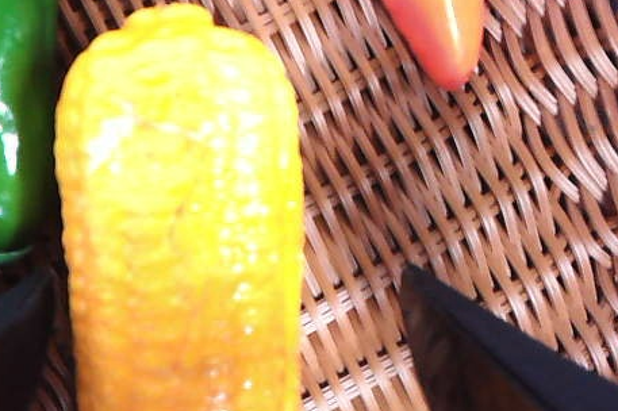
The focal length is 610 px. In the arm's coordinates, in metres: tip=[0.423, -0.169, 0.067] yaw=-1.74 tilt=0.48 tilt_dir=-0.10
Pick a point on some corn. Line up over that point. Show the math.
Corn: pixel (179, 150)
Where the gripper would land: (234, 284)
Gap right in the image ≈ -0.008 m
Gap up in the image ≈ 0.025 m
Image right, in the arm's axes = (cos(yaw), sin(yaw)) = (cos(-1.74), sin(-1.74)) = (-0.168, -0.986)
Image up, in the arm's axes = (-sin(yaw), cos(yaw)) = (0.986, -0.168)
Move = gap right × image right + gap up × image up = -0.008 × (-0.168, -0.986) + 0.025 × (0.986, -0.168) = (0.026, 0.004) m
Goal = tip + move = (0.423, -0.169) + (0.026, 0.004) = (0.449, -0.165) m
Length of the move = √(0.026² + 0.004²) = 0.026 m
Lined up before the move (within 0.02 m)? 0.026 ≥ 0.02, so no
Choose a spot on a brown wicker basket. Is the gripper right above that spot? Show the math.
Brown wicker basket: pixel (509, 184)
Where the gripper would land: (234, 284)
Gap right in the image ≈ 0.067 m
Gap up in the image ≈ 0.021 m
Image right, in the arm's axes = (cos(yaw), sin(yaw)) = (cos(-1.74), sin(-1.74)) = (-0.168, -0.986)
Image up, in the arm's axes = (-sin(yaw), cos(yaw)) = (0.986, -0.168)
Move = gap right × image right + gap up × image up = 0.067 × (-0.168, -0.986) + 0.021 × (0.986, -0.168) = (0.009, -0.070) m
Goal = tip + move = (0.423, -0.169) + (0.009, -0.070) = (0.432, -0.239) m
Length of the move = √(0.009² + (-0.070)²) = 0.071 m
Lined up (within 0.02 m)? 0.071 ≥ 0.02, so no
